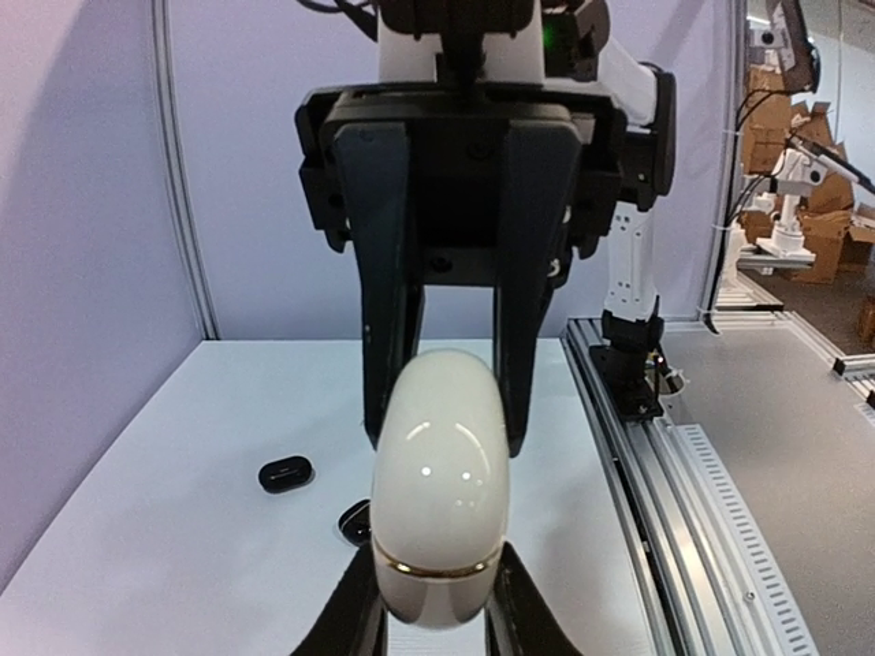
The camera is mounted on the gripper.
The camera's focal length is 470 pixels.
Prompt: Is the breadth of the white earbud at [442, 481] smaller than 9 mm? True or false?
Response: False

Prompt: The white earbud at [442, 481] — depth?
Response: 6.7 cm

